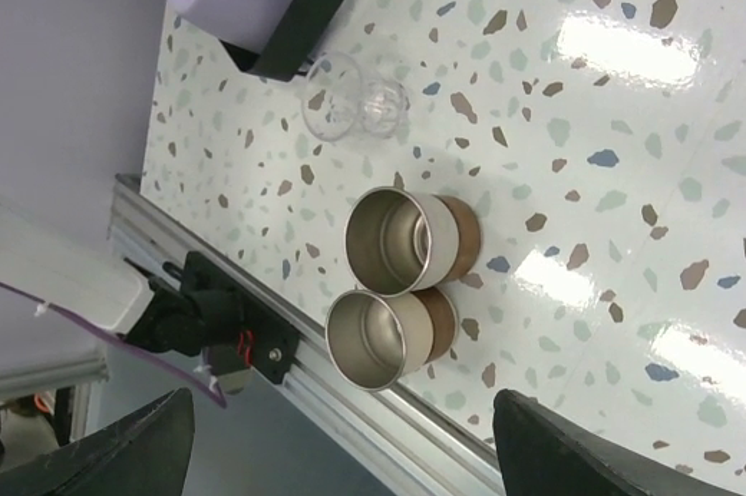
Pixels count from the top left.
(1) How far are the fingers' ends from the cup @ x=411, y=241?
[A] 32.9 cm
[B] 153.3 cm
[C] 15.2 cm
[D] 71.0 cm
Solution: [A] 32.9 cm
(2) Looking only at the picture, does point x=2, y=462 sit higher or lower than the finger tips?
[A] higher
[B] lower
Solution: [B] lower
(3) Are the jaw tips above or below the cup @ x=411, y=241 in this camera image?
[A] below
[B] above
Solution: [A] below
